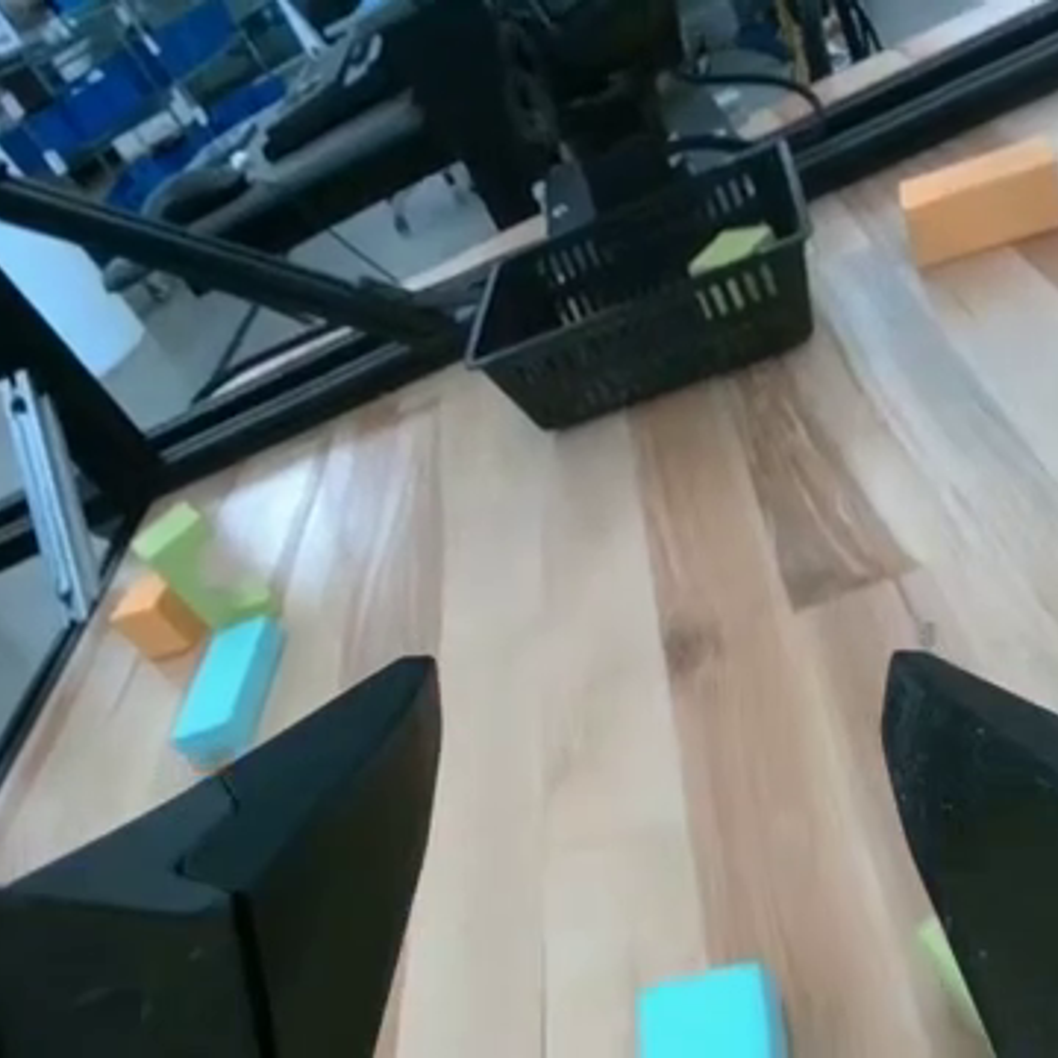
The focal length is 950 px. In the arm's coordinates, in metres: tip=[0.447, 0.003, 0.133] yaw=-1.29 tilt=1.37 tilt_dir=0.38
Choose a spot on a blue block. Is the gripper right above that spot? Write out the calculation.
Blue block: pixel (709, 1012)
Going straight down, the gripper lands: below the picture
Gap right in the picture ~ -0.035 m
Gap up in the picture ~ 0.031 m
Picture right, in the arm's axes = (cos(yaw), sin(yaw)) = (cos(-1.29), sin(-1.29)) = (0.277, -0.961)
Picture up, in the arm's axes = (-sin(yaw), cos(yaw)) = (0.961, 0.277)
Move = gap right * picture right + gap up * picture up = -0.035 * (0.277, -0.961) + 0.031 * (0.961, 0.277) = (0.020, 0.042) m
Target = tip + move = (0.447, 0.003) + (0.020, 0.042) = (0.467, 0.045) m
Length of the move = sqrt(0.020**2 + 0.042**2) = 0.047 m
Lined up (within 0.02 m)? 0.047 >= 0.02, so no
